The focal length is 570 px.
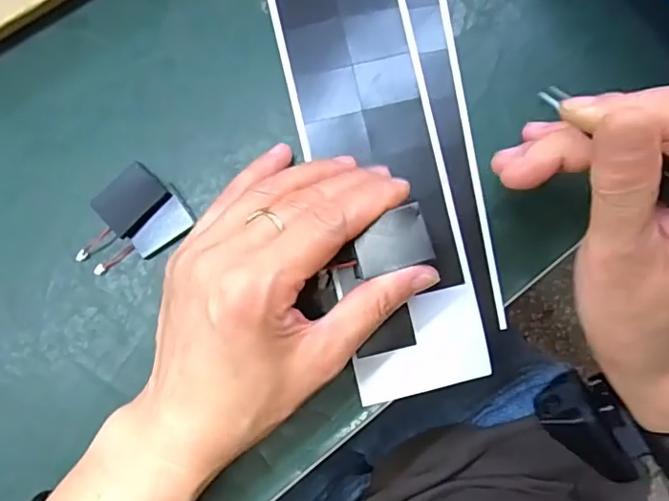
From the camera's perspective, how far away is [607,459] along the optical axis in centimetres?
28.4

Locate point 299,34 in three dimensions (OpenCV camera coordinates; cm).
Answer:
(-1.7, -10.6, 28.8)

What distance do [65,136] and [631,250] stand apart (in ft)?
0.858

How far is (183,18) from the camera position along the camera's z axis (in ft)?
0.959

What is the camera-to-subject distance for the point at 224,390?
218 millimetres

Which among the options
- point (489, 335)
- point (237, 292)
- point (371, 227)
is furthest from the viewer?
point (489, 335)

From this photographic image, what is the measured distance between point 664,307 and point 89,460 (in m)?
0.241

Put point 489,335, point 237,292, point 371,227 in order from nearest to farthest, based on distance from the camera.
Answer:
point 237,292
point 371,227
point 489,335

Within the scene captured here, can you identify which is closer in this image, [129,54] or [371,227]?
[371,227]

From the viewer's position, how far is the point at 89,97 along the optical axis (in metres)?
0.292

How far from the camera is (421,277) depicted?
0.235 meters

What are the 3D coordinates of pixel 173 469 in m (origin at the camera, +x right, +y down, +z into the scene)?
(-0.064, 0.087, 0.224)

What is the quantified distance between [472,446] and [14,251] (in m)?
0.302

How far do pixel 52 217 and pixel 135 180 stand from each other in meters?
0.045

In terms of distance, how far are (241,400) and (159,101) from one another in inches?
6.12

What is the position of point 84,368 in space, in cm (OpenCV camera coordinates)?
(-12.1, 5.8, 28.0)

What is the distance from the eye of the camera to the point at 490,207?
0.277 metres

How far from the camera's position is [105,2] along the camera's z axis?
0.978 ft

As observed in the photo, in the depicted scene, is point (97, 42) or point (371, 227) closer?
point (371, 227)

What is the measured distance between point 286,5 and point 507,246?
0.532ft

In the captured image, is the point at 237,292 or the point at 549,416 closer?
the point at 237,292

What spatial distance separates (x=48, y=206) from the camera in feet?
0.946

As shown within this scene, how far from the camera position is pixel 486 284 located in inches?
10.87
